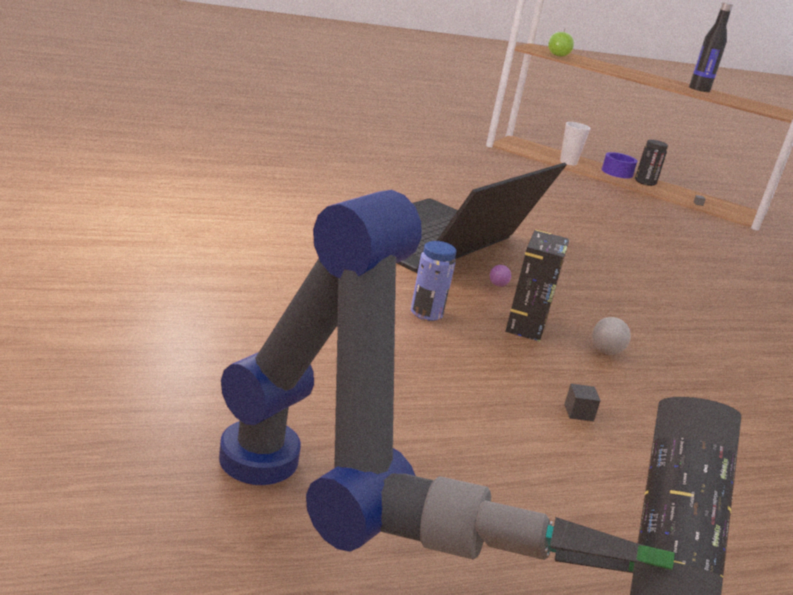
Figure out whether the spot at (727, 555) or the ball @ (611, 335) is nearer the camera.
The spot at (727, 555), I think.
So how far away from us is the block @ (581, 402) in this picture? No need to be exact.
The camera is 1.3 m from the block @ (581, 402).
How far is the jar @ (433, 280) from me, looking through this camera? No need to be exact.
I'd say 1.5 m.
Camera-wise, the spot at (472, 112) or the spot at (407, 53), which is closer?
The spot at (472, 112) is nearer.
